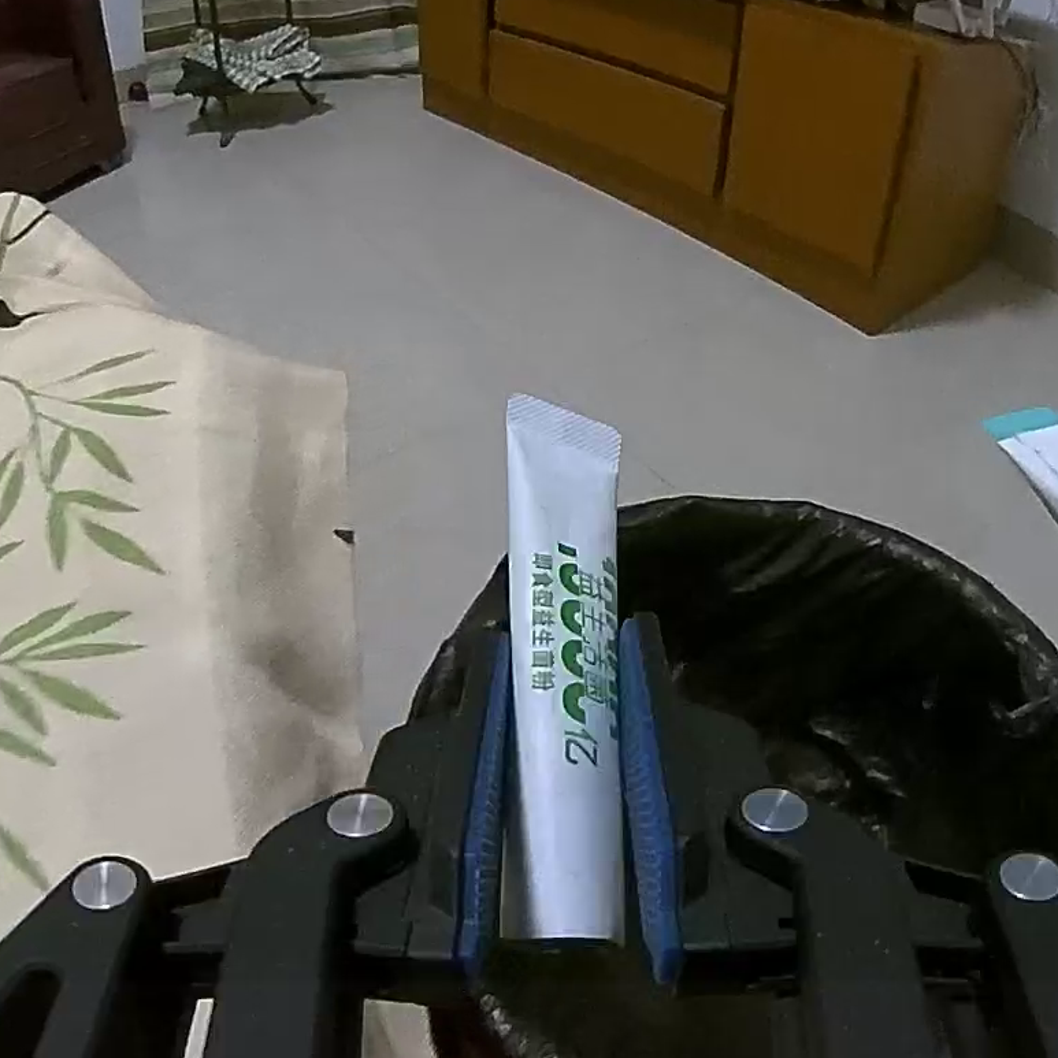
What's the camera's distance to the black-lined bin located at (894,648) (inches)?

12.8 inches

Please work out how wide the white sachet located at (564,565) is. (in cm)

1.5 centimetres

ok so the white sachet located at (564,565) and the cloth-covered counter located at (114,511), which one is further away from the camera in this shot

the cloth-covered counter

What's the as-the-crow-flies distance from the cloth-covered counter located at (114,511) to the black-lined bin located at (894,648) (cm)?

29.3 centimetres

